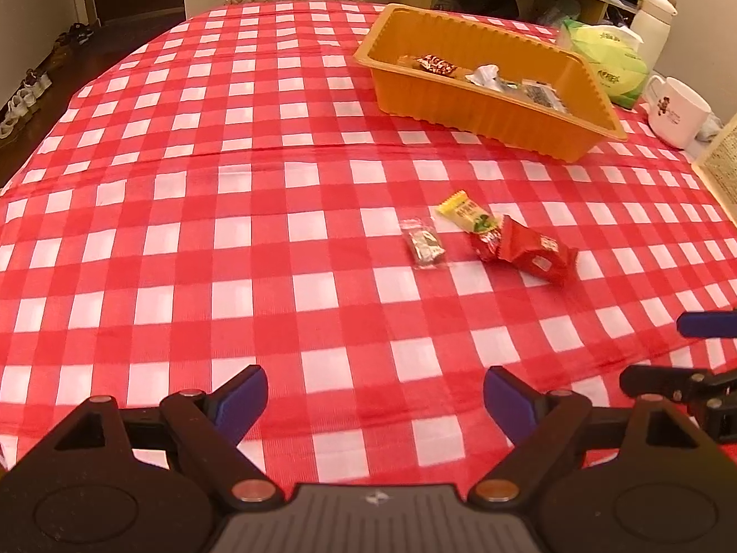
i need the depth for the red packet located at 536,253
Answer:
11.2 inches
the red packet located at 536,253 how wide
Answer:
1.2 inches
